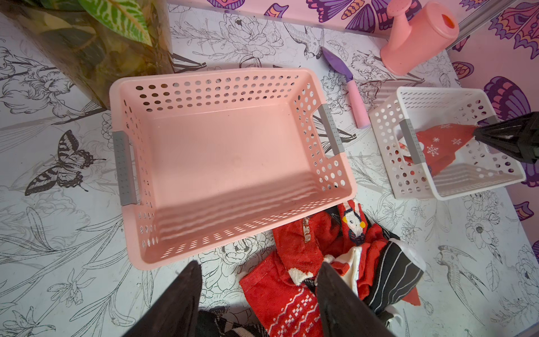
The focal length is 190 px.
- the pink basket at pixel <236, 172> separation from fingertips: 0.23 m
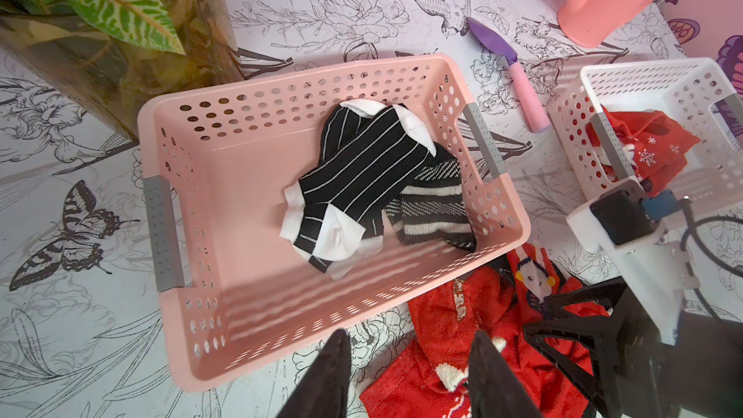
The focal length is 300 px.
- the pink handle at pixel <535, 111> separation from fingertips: 0.40 m
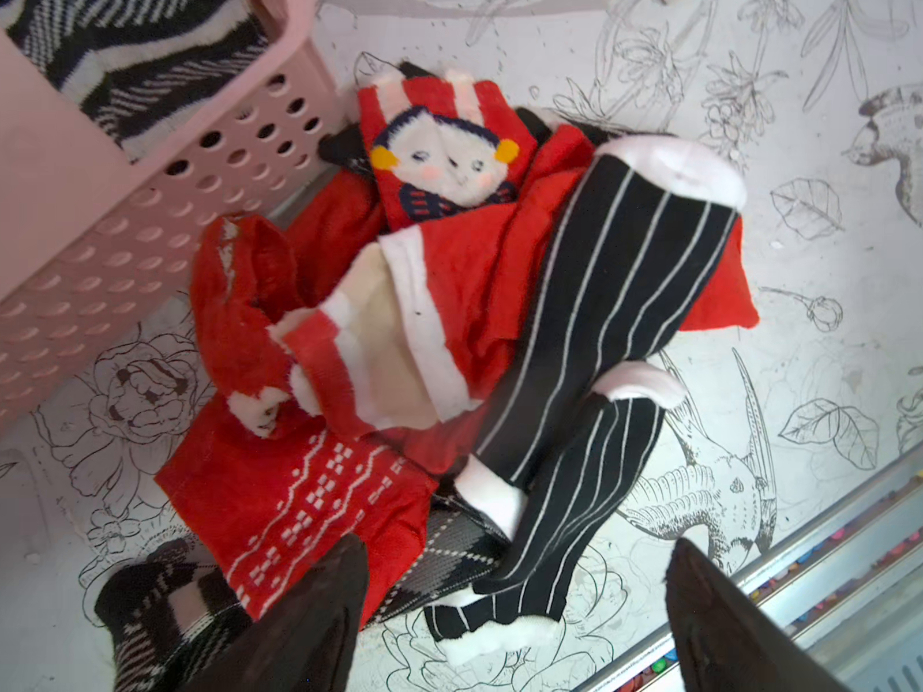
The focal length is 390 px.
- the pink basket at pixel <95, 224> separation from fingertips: 0.16 m
